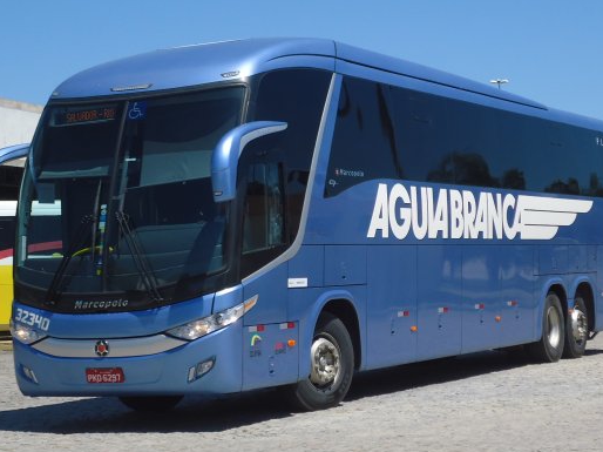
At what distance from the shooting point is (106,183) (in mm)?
12578

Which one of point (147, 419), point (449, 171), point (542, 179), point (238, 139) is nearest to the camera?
point (238, 139)

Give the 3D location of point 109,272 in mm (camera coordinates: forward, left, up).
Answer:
(12354, 1840, -450)

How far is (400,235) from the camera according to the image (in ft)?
50.9

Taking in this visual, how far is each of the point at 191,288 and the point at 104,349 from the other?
1.06 metres

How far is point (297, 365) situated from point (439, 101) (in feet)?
16.7

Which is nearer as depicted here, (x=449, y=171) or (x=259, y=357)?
(x=259, y=357)

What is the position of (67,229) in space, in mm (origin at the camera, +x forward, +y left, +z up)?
(12703, 2309, -35)

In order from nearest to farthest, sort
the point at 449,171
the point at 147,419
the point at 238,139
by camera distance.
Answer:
the point at 238,139
the point at 147,419
the point at 449,171

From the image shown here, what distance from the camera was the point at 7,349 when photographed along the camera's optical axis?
26921 millimetres

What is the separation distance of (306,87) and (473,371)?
23.2 ft

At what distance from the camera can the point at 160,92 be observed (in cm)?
1284

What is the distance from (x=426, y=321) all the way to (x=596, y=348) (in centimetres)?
855

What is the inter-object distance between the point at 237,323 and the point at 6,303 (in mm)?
18485

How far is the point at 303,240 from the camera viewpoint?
13352 mm

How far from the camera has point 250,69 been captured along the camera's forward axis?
12714 mm

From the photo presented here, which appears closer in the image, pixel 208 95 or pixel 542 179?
pixel 208 95

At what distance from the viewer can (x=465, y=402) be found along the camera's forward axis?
14363 mm

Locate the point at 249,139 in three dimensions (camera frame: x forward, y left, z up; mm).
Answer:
(12207, 495, 823)

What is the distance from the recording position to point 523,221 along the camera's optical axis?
19200mm

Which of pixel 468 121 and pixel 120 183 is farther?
pixel 468 121

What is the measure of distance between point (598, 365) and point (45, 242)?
9.61m

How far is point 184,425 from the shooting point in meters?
13.1
